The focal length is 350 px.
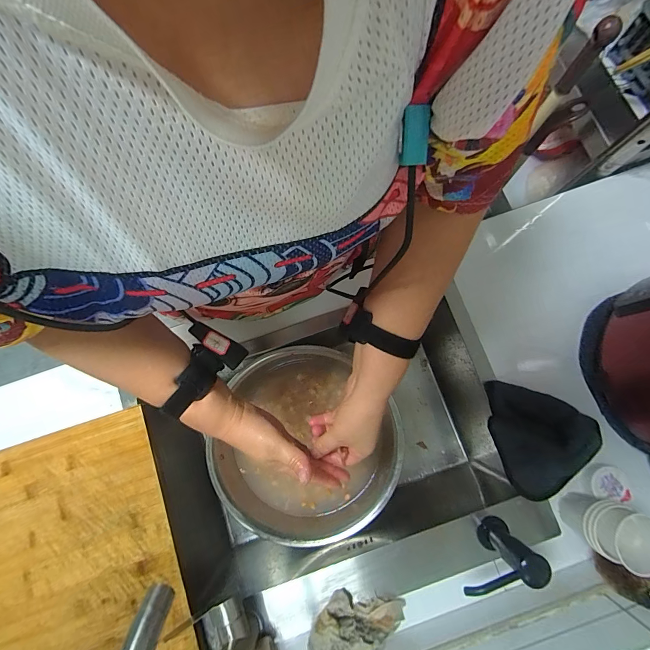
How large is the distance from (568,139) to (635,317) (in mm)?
596

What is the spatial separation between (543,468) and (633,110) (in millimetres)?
627

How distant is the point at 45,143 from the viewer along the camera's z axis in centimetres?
13.5

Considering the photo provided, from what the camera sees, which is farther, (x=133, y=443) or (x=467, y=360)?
(x=467, y=360)

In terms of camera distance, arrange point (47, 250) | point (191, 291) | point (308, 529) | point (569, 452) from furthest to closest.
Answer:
point (308, 529)
point (569, 452)
point (191, 291)
point (47, 250)

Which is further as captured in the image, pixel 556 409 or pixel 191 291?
pixel 556 409

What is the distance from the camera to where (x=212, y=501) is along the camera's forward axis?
2.282 ft

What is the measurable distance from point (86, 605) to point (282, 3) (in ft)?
2.339

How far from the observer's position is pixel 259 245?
0.211 metres

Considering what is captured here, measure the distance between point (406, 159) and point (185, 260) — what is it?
0.149 m

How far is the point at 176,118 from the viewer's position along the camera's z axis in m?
0.147

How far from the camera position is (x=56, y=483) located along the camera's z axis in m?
0.520

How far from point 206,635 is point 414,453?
45.6cm

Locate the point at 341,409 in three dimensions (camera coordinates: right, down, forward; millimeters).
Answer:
(19, 95, 391)

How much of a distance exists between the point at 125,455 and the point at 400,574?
0.547 m

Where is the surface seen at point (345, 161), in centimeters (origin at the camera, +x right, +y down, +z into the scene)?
(1.1, -8.6, 18.2)

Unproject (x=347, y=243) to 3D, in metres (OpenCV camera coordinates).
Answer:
(0.016, -0.058, 0.245)

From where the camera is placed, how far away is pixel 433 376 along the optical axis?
73.3 cm

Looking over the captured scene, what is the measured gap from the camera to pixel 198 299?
0.240 meters

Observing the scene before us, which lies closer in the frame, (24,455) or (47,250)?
(47,250)

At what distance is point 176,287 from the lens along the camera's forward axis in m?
0.216

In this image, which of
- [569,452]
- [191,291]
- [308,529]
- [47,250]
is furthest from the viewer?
[308,529]

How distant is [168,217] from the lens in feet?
0.584
